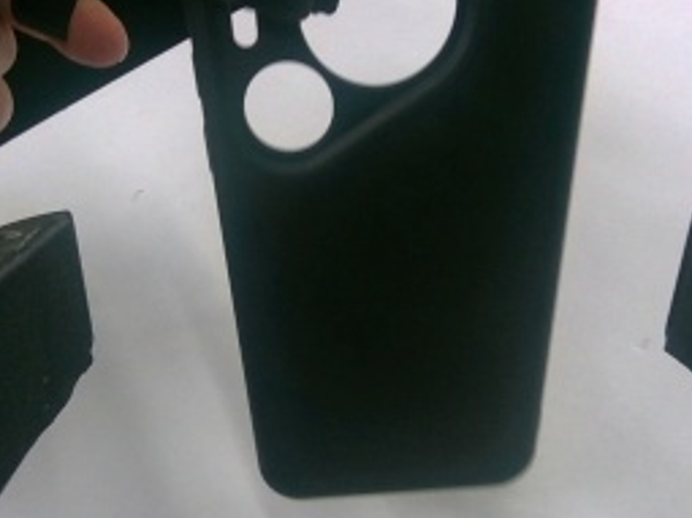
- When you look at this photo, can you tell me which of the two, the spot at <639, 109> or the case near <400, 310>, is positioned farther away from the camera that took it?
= spot at <639, 109>
